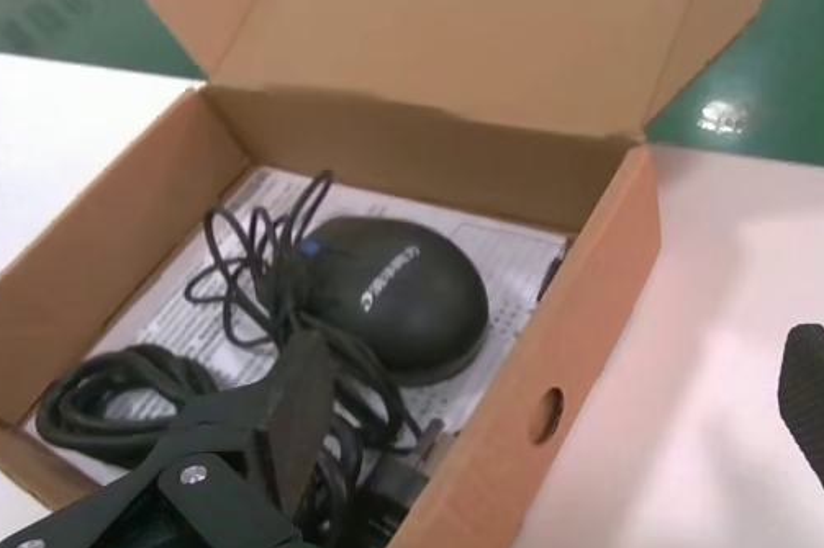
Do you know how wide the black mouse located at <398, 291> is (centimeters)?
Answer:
5 cm
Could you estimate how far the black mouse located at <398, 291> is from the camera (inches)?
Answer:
10 in
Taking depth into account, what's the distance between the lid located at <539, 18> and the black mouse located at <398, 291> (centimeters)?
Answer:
12 cm
